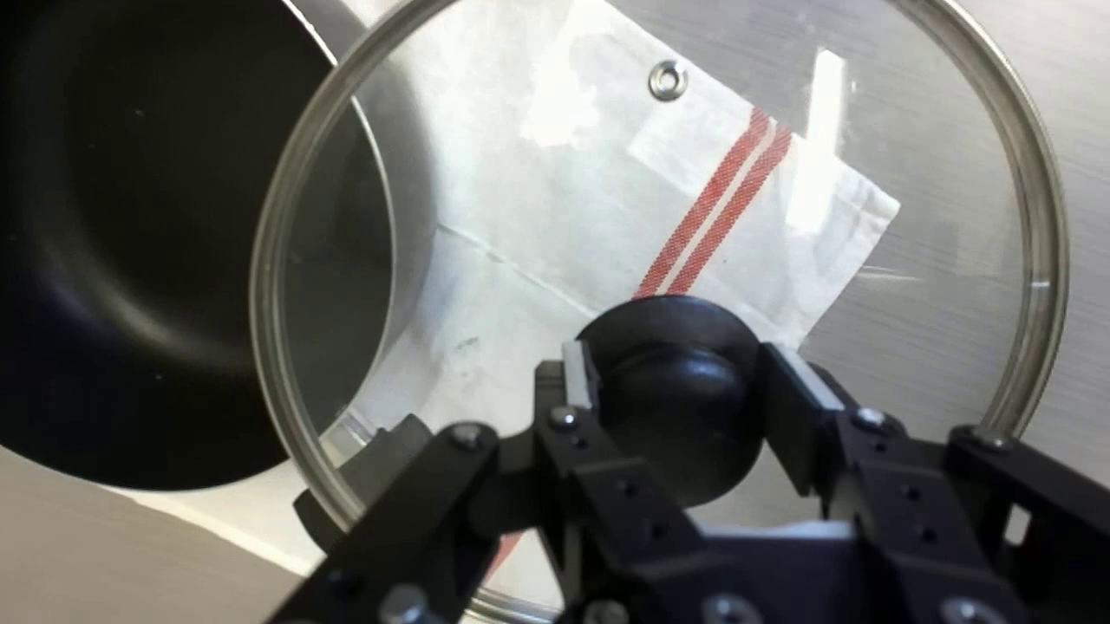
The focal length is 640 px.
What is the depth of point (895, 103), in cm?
31.1
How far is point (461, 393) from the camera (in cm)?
38.4
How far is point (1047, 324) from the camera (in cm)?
19.8
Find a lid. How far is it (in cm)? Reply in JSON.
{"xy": [768, 157], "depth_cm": 32.1}
